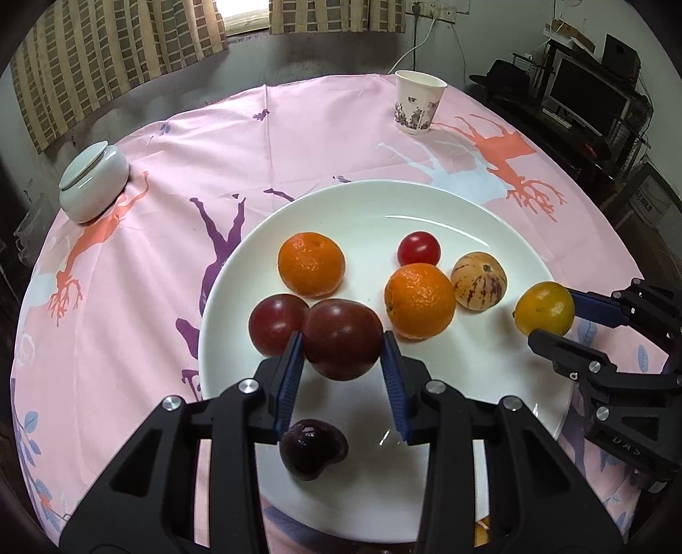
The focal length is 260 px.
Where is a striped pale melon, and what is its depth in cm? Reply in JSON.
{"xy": [480, 282], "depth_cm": 15.1}
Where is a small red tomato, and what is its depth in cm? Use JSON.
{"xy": [419, 248], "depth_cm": 17.5}
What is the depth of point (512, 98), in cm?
71.6
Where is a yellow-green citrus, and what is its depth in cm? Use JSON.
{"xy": [544, 308], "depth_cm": 11.5}
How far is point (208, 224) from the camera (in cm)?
22.9
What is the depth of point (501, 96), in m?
0.77
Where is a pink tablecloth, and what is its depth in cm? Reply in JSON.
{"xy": [299, 141], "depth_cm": 31.0}
